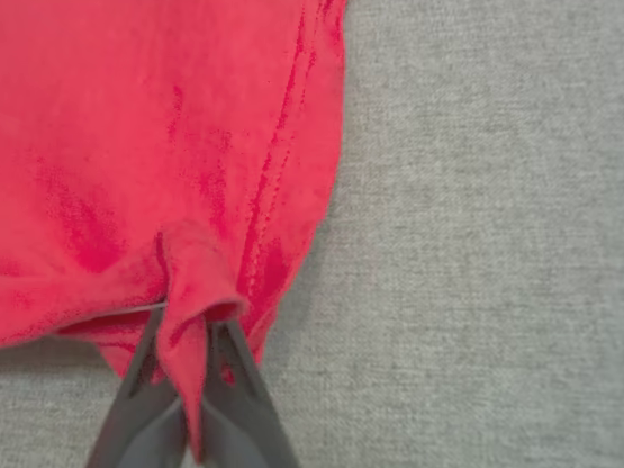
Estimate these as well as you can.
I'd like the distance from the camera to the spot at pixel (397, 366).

About 131 mm.

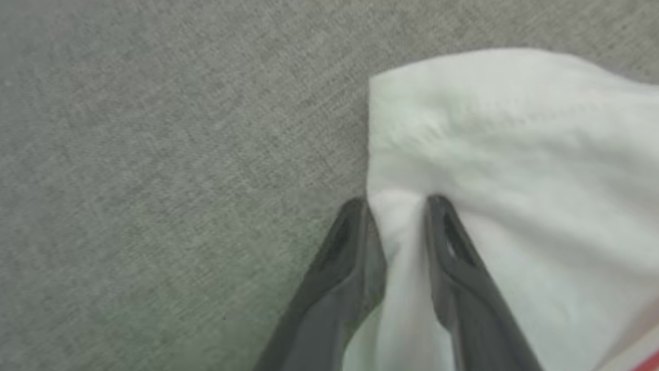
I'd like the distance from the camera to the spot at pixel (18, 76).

About 120 mm.

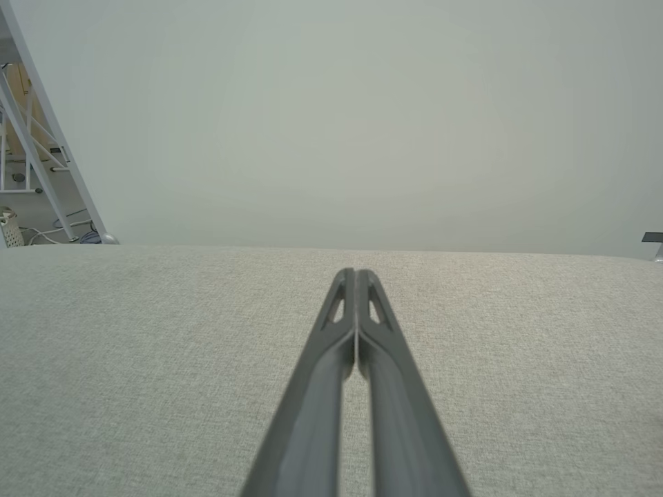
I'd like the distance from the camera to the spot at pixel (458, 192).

About 599 mm.

